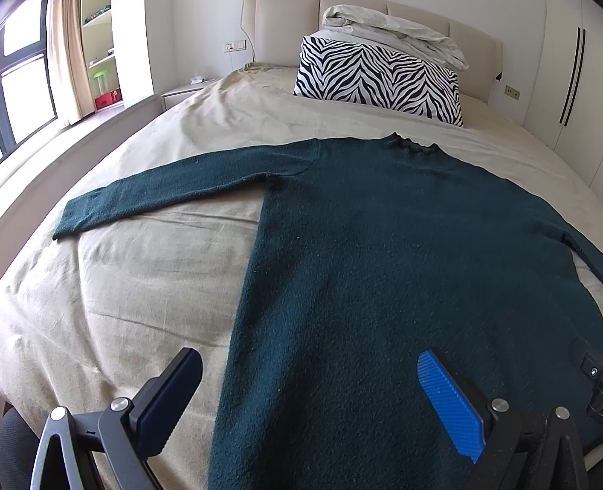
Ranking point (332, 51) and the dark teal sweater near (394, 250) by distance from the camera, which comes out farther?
point (332, 51)
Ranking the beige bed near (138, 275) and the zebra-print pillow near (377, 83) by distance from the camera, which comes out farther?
zebra-print pillow
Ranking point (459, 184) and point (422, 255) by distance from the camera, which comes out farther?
point (459, 184)
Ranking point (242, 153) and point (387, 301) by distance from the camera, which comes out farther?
point (242, 153)
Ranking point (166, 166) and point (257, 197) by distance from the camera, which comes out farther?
point (166, 166)
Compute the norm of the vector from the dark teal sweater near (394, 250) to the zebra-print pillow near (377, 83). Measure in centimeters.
70.9
